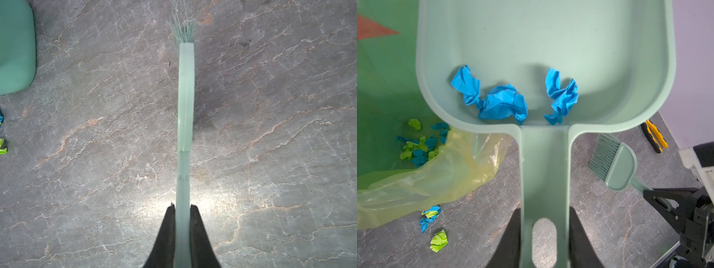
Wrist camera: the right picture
> Tell me the distance from the viewpoint to the surface at 643,11. (Unit: millimetres) Answer in a sentence.
The range from the camera to the surface at 643,11 is 98 millimetres.
> The surface at 525,184 nearer to the lens than the surface at 377,186? Yes or no?
yes
> Is the separation between the surface at 565,239 and the camera under 30 millimetres? Yes or no?
no
> i need the depth for the surface at 632,78
(Unit: millimetres) Answer in a sentence.
From the viewpoint of this photo, the surface at 632,78 is 104 millimetres away.
